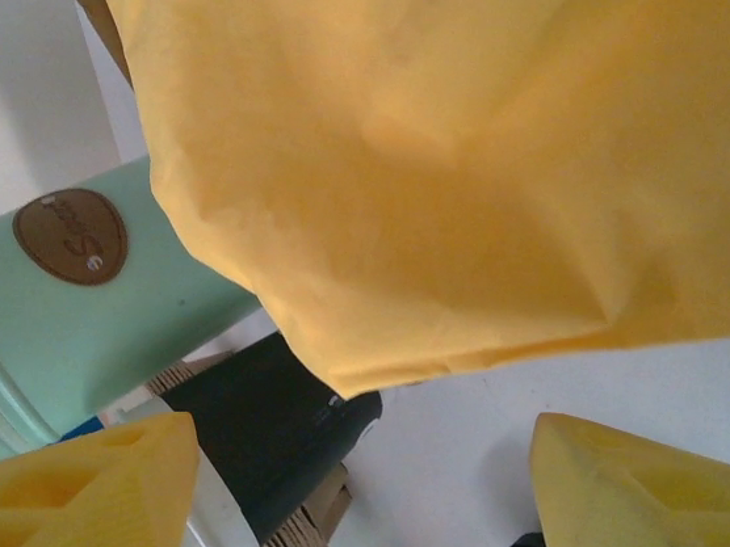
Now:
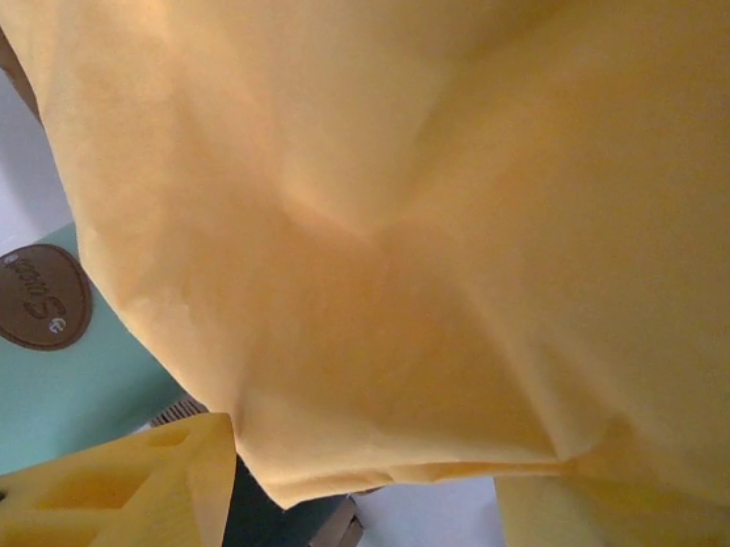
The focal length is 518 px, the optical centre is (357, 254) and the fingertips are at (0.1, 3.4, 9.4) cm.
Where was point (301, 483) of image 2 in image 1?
[364, 373]
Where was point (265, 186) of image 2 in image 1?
[351, 114]
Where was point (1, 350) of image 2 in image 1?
[41, 282]
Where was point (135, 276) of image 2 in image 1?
[219, 190]
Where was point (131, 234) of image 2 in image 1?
[216, 154]
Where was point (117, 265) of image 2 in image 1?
[201, 181]
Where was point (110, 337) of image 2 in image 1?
[144, 278]
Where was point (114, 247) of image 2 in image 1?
[200, 165]
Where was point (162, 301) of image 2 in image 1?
[246, 210]
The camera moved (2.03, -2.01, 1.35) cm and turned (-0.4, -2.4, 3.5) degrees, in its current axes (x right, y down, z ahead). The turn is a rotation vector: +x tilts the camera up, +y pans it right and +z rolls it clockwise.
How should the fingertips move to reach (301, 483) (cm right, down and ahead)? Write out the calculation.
Same point in image 1: (364, 373)
Lens distortion: small
With the camera's turn undone = (364, 373) rotated by (0.4, 2.4, -3.5) degrees = (393, 368)
Shift in y = 368 − 483 = -115 px
Pixels from centre = 368 − 254 = 114 px
Depth = (focal length × move down − pixels from centre × move ahead) ÷ shift = (518 × (-2.01) − 114 × 1.35) ÷ (-115) = (-1041.18 − 153.9) ÷ (-115) = -1195.08 ÷ (-115) = 10.4 cm
Right of the camera = (x − centre x) × depth ÷ focal length = (301 − 357) × 10.4 ÷ 518 = -1.1 cm
Down from the camera = (y − centre y) × depth ÷ focal length = (483 − 254) × 10.4 ÷ 518 = 4.6 cm
Offset = (right, down, depth) − fingertips = (-1.1, 4.6, 10.4) − (0.1, 3.4, 9.4) = (-1.2, 1.2, 1.0) cm
Would the fingertips close on that exact spot? maybe
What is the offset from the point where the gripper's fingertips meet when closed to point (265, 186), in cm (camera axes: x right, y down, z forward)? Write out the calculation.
Same point in image 1: (351, 114)
Lens distortion: small
With the camera's turn undone = (351, 114) rotated by (0.4, 2.4, -3.5) degrees = (364, 110)
Shift in x = 364 − 265 = 99 px
Pixels from centre = 364 − 357 = 7 px
Depth = (focal length × move right − pixels from centre × move ahead) ÷ shift = (518 × 2.03 − 7 × 1.35) ÷ 99 = (1051.54 − 9.45) ÷ 99 = 1042.09 ÷ 99 = 10.5 cm
Right of the camera = (x − centre x) × depth ÷ focal length = (265 − 357) × 10.5 ÷ 518 = -1.9 cm
Down from the camera = (y − centre y) × depth ÷ focal length = (186 − 254) × 10.5 ÷ 518 = -1.4 cm
Offset = (right, down, depth) − fingertips = (-1.9, -1.4, 10.5) − (0.1, 3.4, 9.4) = (-2.0, -4.8, 1.1) cm
Would the fingertips close on that exact spot? no
